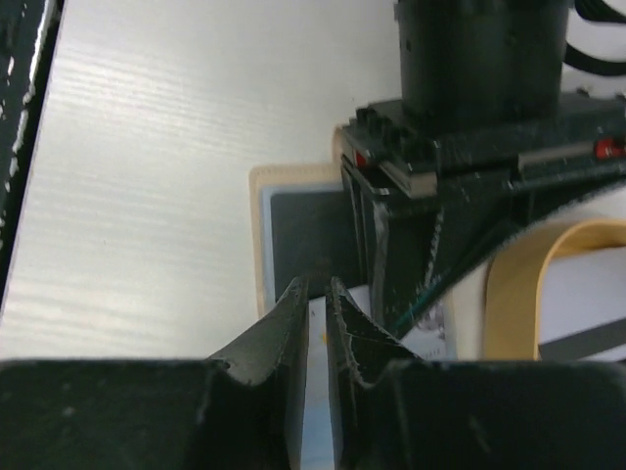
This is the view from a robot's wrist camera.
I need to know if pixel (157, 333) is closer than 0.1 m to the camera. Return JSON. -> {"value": false}
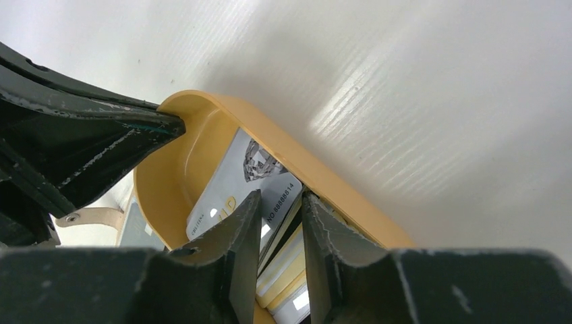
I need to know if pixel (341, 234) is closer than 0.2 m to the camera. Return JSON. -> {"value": true}
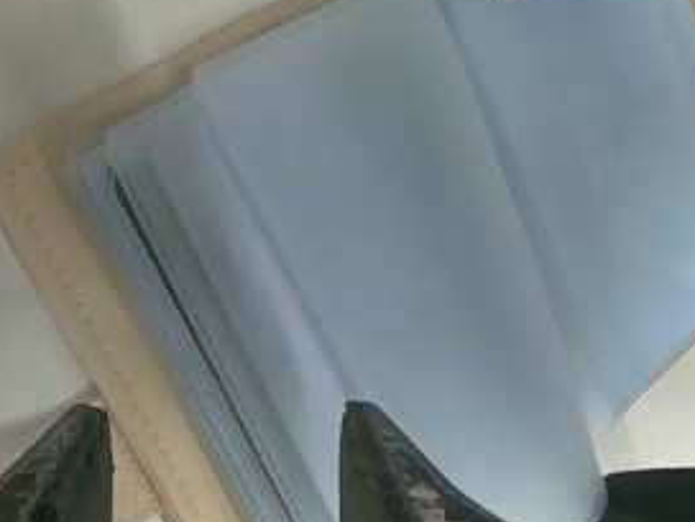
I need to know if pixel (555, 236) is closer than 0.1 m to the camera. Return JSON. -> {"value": false}
